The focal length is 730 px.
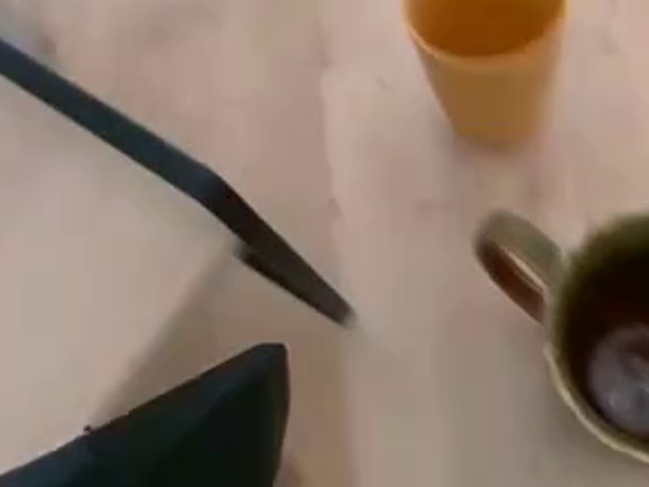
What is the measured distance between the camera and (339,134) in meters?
0.44

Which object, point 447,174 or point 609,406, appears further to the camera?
point 447,174

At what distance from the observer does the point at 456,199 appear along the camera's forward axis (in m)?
0.41

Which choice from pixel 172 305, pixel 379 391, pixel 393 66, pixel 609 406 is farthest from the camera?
pixel 393 66

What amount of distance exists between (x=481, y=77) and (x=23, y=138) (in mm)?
190

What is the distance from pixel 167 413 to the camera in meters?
0.08

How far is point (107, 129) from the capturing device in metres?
0.25

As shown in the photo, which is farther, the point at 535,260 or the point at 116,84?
the point at 116,84

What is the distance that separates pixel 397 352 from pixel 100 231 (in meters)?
0.17

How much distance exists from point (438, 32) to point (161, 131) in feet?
0.63

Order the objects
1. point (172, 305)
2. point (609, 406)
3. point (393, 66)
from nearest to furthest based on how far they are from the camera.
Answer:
point (172, 305) → point (609, 406) → point (393, 66)

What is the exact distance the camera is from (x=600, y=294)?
0.997 feet

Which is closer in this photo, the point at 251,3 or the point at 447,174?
the point at 447,174

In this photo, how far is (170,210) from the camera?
0.28m

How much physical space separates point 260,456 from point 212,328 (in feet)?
1.07

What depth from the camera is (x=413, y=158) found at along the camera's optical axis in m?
0.42

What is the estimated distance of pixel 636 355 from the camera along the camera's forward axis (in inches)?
13.47

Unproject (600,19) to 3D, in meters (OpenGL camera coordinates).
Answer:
(0.168, 0.138, -0.424)

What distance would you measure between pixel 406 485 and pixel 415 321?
0.277 feet

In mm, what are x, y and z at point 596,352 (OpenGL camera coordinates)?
(135, -55, -345)

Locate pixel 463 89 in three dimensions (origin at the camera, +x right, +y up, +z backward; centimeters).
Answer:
(6.7, 7.4, -34.3)

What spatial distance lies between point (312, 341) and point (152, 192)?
151 millimetres

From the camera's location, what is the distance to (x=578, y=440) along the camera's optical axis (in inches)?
13.62
